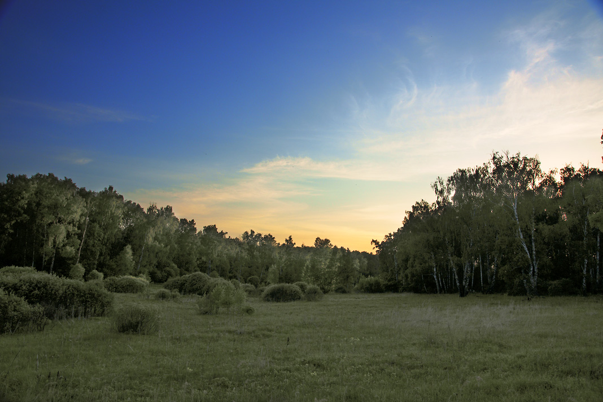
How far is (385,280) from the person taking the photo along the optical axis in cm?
5097

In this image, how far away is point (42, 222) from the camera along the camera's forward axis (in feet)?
131

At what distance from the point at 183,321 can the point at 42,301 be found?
5851 millimetres

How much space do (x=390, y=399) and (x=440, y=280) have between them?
41611 mm

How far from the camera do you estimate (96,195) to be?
52.1 metres

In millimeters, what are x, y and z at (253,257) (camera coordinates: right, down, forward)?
(-11364, 13382, 76188)

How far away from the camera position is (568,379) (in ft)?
22.0

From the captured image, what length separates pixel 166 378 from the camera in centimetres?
706

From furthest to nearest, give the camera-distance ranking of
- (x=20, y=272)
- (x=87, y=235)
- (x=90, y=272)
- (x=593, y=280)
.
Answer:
(x=87, y=235) → (x=90, y=272) → (x=593, y=280) → (x=20, y=272)

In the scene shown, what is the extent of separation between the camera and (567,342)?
10164 millimetres

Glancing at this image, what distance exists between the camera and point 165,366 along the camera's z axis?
7.87 meters

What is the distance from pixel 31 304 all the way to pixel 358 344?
13.3 meters

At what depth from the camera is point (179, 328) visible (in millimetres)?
13023

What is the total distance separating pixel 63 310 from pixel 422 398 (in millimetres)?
15100

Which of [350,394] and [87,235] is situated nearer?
[350,394]

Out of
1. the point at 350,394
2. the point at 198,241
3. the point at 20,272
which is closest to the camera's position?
the point at 350,394

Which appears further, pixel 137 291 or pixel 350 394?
pixel 137 291

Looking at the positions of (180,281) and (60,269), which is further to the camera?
(60,269)

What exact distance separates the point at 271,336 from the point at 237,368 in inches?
183

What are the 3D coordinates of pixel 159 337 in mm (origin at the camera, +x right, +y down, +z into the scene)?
(-4943, 4746, 11133)

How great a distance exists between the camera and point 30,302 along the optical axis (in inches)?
523

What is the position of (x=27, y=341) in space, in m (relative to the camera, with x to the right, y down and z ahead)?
(-8.46, 4.33, 9.88)

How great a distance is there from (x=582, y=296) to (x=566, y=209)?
26.1 ft
